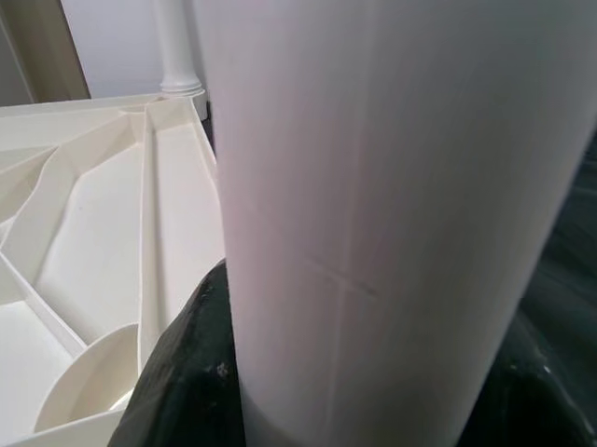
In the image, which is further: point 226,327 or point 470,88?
point 226,327

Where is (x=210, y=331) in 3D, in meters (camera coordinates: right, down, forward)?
(-0.015, 0.018, 0.062)

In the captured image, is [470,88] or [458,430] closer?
[470,88]

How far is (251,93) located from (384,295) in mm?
31

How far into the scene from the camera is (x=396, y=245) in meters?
0.048

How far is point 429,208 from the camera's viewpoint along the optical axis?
0.149ft

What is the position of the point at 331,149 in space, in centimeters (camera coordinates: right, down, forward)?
(0.4, -0.8, 4.4)

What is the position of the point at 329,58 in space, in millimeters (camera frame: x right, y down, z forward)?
(3, -17, 40)

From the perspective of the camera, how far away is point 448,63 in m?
0.040

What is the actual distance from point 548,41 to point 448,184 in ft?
0.057

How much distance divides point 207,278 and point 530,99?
0.191ft

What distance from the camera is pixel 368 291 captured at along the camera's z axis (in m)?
0.051

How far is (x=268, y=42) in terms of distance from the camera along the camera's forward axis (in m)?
0.041

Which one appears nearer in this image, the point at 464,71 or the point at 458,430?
the point at 464,71

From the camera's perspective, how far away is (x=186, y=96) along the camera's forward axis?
454 millimetres

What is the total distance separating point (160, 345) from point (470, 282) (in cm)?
4.9

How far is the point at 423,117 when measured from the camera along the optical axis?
0.136 ft

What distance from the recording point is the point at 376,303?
0.171 ft

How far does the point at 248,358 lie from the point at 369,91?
40mm

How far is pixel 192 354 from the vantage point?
0.059m

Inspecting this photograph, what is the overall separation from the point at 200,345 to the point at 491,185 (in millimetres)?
48
